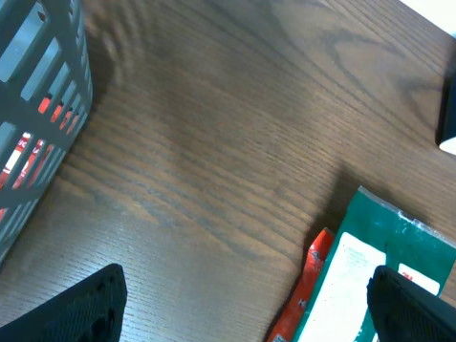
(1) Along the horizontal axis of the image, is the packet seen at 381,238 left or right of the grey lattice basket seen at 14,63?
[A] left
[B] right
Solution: B
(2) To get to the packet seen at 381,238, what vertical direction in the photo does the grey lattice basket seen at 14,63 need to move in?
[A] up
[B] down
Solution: B
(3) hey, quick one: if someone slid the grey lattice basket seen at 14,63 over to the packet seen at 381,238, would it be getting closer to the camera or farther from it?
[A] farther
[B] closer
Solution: A
